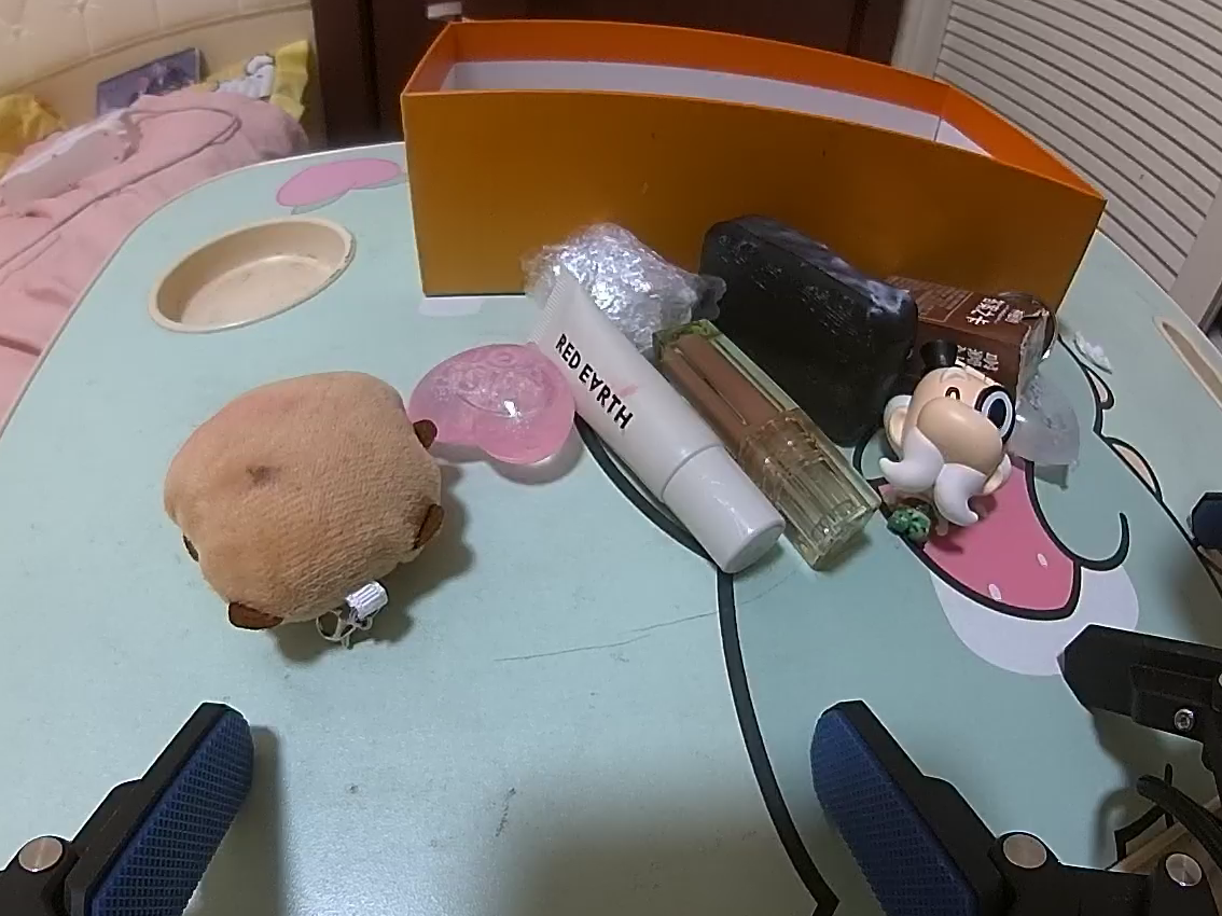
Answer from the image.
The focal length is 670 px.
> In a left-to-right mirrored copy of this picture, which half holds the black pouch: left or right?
Left.
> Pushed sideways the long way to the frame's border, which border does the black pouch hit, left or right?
Left.
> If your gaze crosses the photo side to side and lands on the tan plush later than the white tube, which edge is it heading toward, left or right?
Left.
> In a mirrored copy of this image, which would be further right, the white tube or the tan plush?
The tan plush.
